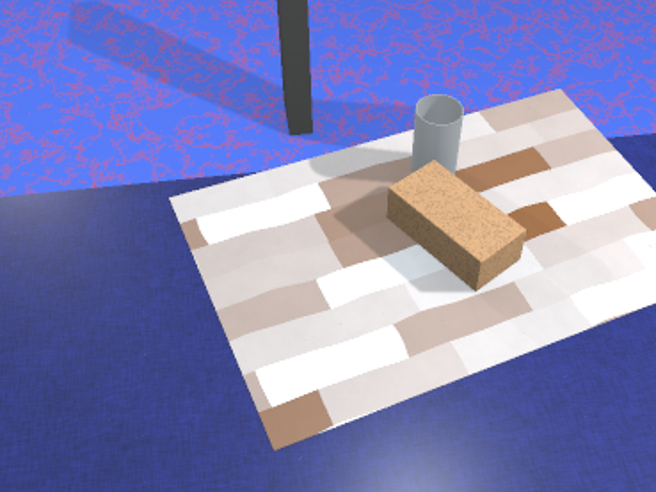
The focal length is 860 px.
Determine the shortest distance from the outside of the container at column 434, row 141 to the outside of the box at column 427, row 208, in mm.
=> 9
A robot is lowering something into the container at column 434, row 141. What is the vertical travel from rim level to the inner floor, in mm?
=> 112
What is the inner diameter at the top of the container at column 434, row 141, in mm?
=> 63
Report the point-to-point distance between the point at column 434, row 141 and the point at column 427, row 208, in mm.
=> 108
